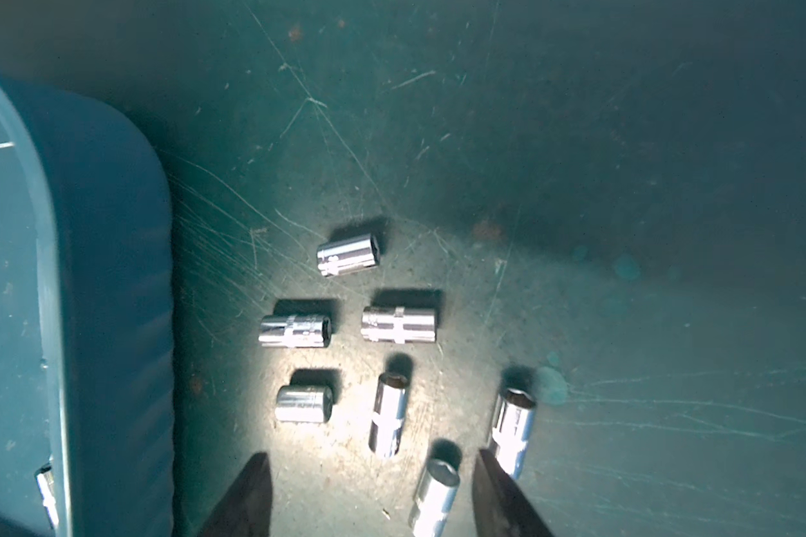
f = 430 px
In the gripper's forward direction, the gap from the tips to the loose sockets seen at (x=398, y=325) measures six centimetres.
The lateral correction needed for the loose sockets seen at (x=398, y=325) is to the right.
